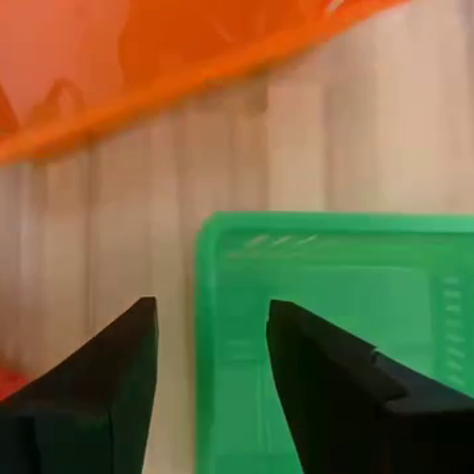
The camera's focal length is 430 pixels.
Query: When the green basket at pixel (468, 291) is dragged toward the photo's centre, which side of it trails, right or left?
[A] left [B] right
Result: [B]
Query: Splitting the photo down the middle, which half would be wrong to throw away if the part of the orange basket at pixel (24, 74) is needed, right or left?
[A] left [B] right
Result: [A]
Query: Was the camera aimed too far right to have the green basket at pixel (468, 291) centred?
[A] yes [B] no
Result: [B]
